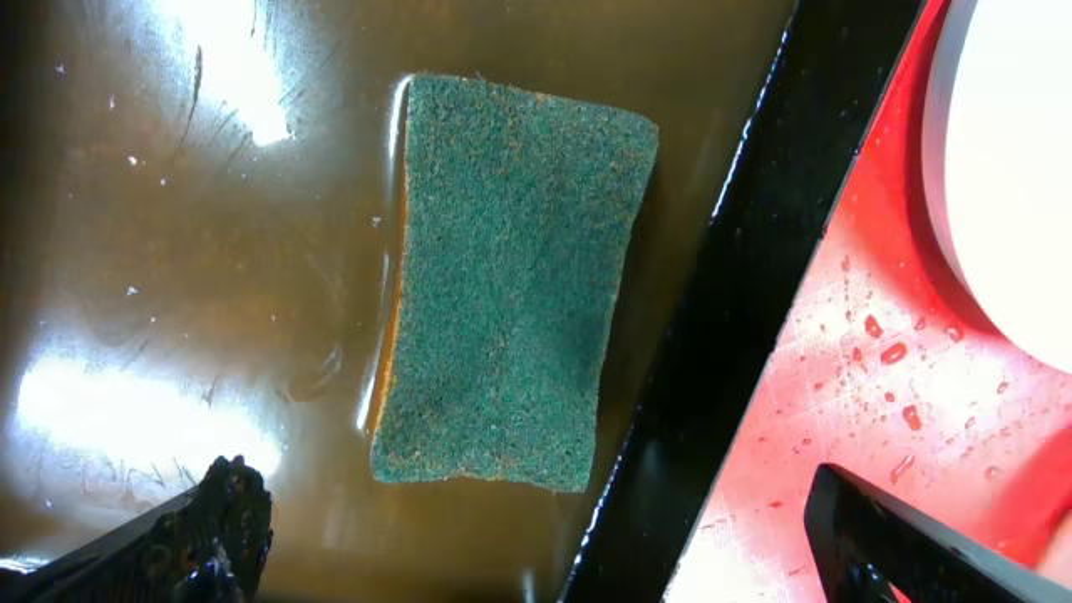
In this image, is the green sponge narrower than 10 centimeters?
Answer: Yes.
I'd like the distance from the camera to the green sponge. I need it in cm.
Answer: 14.1
Roughly how long would you say the green sponge is in cm?
Answer: 10.3
how far is it the green sponge at x=510, y=275 to the wet red tray at x=838, y=402
I need it in cm.
Answer: 11.6
